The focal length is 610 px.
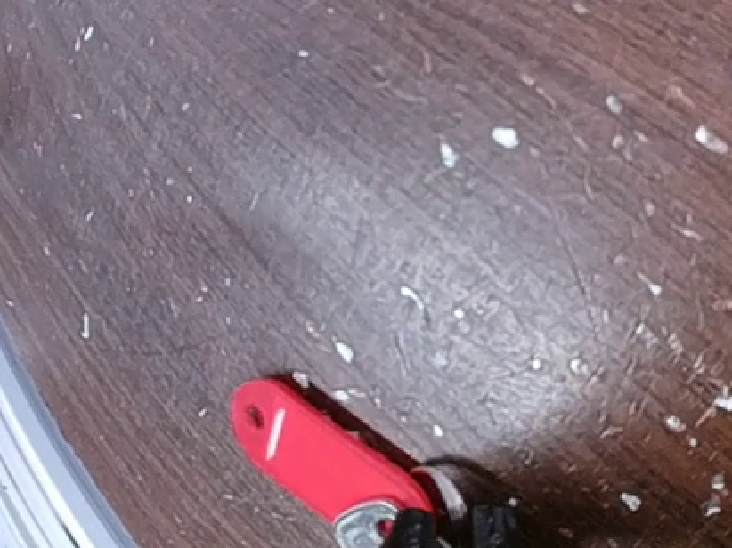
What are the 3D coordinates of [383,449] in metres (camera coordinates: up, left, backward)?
(-0.032, -0.003, -0.108)

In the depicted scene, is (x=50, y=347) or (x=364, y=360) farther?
(x=50, y=347)

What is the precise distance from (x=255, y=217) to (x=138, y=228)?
43 millimetres

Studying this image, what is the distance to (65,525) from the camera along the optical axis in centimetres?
20.9

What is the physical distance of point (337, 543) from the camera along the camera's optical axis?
0.390 feet

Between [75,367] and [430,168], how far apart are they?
13.9 centimetres

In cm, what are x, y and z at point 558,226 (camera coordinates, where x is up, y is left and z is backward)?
(0.7, -2.7, -8.3)

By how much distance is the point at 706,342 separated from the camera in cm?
7.3

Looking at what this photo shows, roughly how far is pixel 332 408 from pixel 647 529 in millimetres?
60

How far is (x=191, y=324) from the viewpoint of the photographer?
0.442ft

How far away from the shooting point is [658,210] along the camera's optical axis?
75 mm

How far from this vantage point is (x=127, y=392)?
6.20 inches

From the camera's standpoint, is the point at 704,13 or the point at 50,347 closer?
the point at 704,13

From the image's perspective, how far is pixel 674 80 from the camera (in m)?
0.07

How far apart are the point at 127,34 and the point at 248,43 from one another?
0.157 feet

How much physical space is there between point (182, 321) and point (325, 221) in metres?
0.05

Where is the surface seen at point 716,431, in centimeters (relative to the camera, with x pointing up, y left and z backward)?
(-2.4, -4.8, -7.3)

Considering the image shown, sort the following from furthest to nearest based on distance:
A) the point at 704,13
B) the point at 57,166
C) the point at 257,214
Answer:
the point at 57,166, the point at 257,214, the point at 704,13

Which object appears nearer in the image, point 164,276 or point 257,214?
point 257,214

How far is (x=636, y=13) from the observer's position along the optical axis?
0.07 meters

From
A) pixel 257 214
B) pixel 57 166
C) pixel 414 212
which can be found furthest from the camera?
pixel 57 166

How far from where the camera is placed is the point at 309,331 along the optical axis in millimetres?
114

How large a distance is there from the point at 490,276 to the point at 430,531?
41 mm
